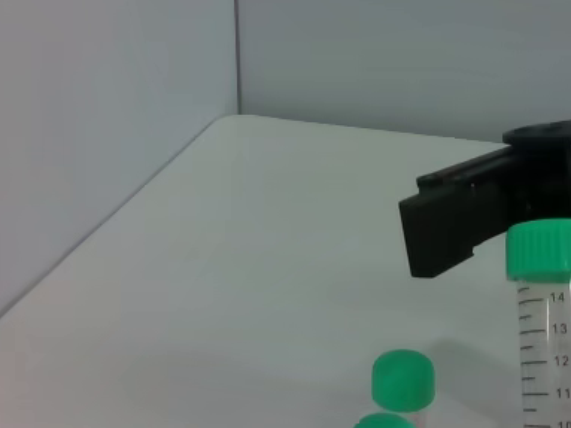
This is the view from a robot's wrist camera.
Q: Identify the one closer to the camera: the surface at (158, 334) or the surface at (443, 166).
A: The surface at (158, 334).
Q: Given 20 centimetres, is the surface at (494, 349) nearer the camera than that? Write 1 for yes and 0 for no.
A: 0
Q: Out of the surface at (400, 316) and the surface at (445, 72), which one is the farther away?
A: The surface at (445, 72).
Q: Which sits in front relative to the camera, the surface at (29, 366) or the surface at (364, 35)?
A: The surface at (29, 366).
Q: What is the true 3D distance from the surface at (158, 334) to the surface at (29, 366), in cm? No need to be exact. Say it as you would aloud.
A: Seven centimetres.
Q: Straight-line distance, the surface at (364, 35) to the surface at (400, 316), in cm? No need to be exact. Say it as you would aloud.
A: Thirty-two centimetres.
